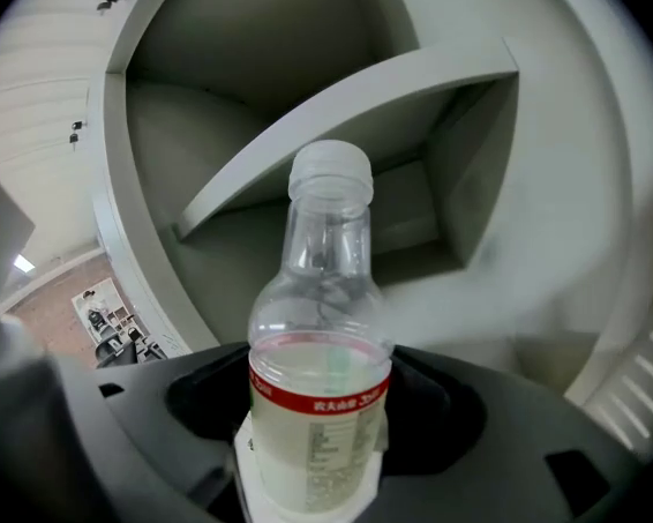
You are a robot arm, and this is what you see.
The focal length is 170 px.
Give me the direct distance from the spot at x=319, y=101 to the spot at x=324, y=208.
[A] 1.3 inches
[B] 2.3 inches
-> [B]
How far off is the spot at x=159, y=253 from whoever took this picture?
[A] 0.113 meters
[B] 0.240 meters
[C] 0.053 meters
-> [A]
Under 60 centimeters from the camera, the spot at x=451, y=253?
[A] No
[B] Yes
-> [B]
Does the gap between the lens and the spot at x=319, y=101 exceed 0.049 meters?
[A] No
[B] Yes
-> [B]
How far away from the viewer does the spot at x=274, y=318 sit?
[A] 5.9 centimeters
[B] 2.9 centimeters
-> [A]
